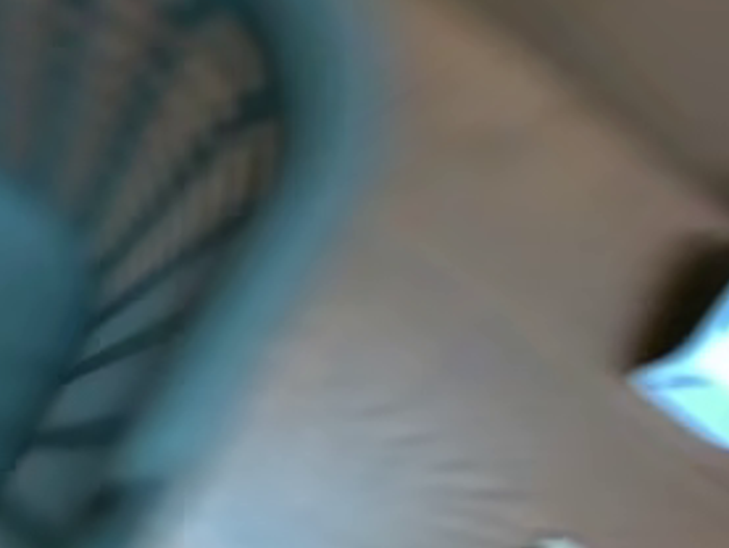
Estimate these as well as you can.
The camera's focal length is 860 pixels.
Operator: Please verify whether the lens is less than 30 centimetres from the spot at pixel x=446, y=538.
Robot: no
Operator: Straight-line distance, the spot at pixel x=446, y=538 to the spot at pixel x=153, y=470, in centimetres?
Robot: 36.4
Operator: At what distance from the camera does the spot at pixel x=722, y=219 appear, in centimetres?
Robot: 65.3
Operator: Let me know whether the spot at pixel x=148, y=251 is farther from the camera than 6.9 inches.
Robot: yes
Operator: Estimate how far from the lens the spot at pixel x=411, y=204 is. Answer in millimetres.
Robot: 560
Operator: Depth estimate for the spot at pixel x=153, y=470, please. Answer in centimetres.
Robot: 18.4
